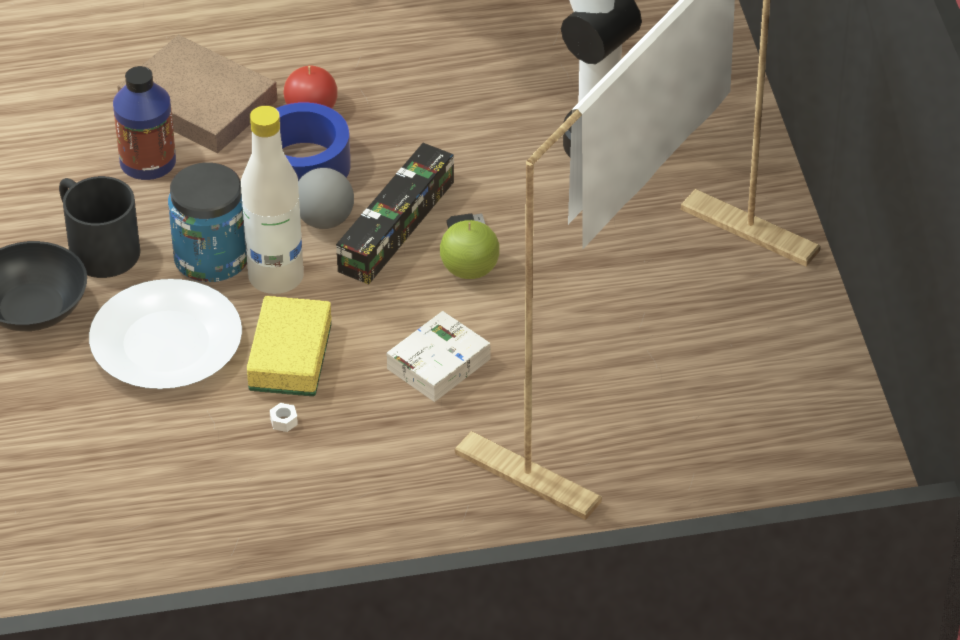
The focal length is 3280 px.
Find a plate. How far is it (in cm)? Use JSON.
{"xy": [165, 333], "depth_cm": 348.3}
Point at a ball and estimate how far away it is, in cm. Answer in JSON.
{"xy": [325, 198], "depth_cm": 355.1}
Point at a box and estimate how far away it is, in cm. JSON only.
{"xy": [438, 356], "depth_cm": 342.6}
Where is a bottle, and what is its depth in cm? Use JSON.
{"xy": [271, 209], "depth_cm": 344.0}
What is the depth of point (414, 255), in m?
3.569
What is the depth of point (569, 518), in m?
3.303
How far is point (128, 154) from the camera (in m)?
3.634
